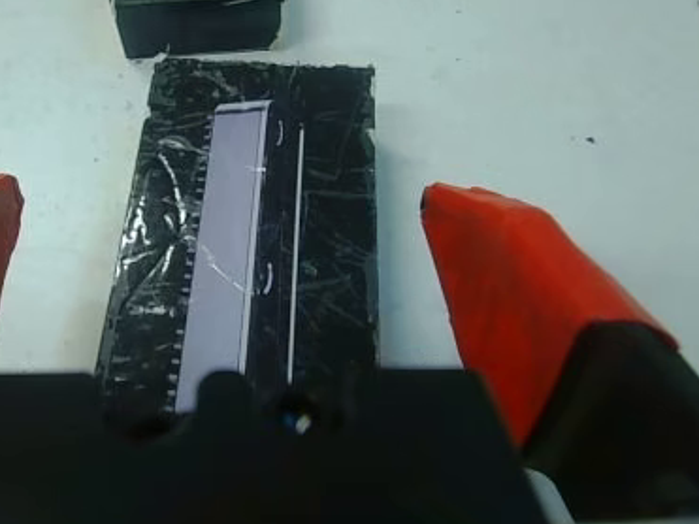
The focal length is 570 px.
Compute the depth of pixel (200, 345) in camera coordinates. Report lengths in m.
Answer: 0.107
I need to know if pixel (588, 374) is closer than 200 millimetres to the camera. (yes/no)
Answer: yes
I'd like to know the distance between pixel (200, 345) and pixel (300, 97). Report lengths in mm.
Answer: 62
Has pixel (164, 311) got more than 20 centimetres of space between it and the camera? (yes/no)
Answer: no
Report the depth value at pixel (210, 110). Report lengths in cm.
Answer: 12.7
